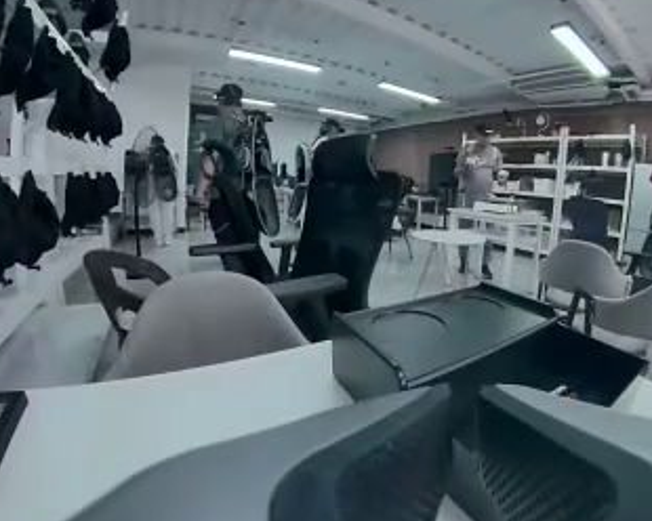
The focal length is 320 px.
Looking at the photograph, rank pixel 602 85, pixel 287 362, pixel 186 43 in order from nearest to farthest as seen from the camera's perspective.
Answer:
1. pixel 287 362
2. pixel 602 85
3. pixel 186 43

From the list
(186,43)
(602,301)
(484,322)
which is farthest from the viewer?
(186,43)

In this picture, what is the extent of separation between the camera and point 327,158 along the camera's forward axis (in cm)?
115.5

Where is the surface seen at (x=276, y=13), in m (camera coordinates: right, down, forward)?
(-0.736, -2.603, 3.048)

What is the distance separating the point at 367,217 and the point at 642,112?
4350 millimetres

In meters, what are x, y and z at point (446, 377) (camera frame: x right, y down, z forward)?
(0.096, 0.102, 0.250)

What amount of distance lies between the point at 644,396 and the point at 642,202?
3783 mm

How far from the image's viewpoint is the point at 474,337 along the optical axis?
0.970 ft

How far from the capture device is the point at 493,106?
13.844 feet

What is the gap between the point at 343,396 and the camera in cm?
33.5

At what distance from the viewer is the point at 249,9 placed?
3.01 m

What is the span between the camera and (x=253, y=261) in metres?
1.38

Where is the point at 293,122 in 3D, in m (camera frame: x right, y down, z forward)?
(-0.680, -2.410, 5.599)

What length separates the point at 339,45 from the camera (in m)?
3.68

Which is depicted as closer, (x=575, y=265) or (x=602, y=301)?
(x=602, y=301)

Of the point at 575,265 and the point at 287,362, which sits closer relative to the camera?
the point at 287,362

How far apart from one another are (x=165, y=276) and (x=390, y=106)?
455.3 centimetres

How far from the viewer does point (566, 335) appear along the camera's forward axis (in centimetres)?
29.9

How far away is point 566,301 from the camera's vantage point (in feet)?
4.24

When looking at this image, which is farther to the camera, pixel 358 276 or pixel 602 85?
pixel 602 85

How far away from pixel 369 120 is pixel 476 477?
565.3 cm

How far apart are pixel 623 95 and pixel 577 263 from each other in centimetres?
357.4

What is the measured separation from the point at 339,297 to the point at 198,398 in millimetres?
745
